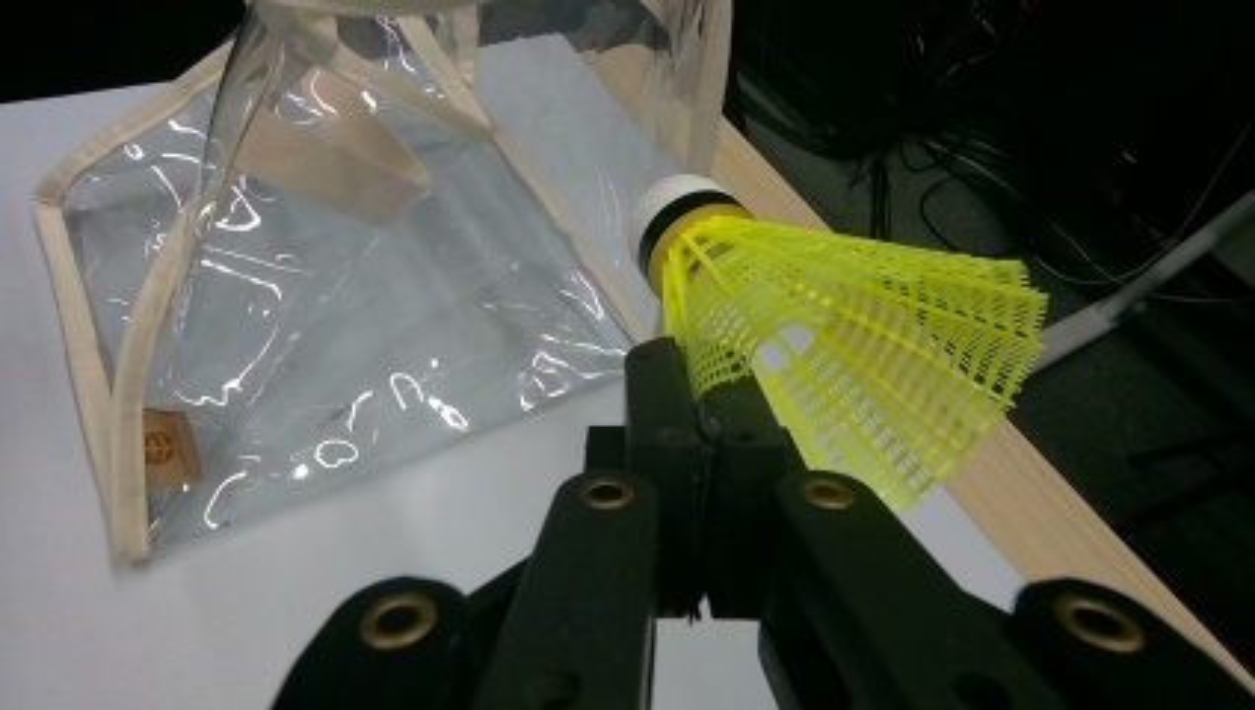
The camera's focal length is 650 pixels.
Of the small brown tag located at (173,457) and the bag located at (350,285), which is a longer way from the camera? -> The bag.
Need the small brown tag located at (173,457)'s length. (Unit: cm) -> 3.0 cm.
